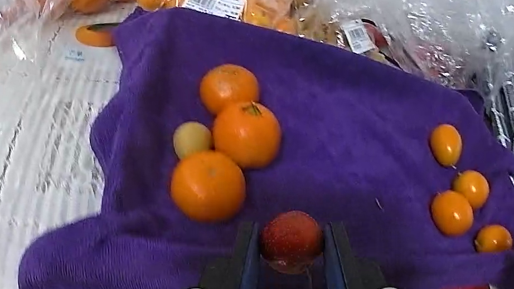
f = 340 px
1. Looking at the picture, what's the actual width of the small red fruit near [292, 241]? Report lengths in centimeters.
about 2.2 centimeters
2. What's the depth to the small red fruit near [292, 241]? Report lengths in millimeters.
about 113 millimeters
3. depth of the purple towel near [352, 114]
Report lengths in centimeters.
about 30.4 centimeters
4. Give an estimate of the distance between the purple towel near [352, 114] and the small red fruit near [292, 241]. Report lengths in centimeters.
about 20.7 centimeters
